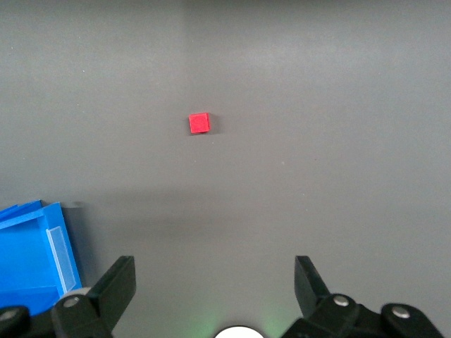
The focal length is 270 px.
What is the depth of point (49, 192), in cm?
62.1
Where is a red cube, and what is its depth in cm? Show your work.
Position in the image: (199, 121)
Edges: (189, 124), (209, 122)
Apparent size = √((209 − 189)² + (124 − 122)²) = 20 px
Real size ≈ 3.9 cm
Distance from the camera = focal length × real size ÷ apparent size = 270 × 3.9 ÷ 20 = 52.6 cm
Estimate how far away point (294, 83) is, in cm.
55.0
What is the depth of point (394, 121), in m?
0.562
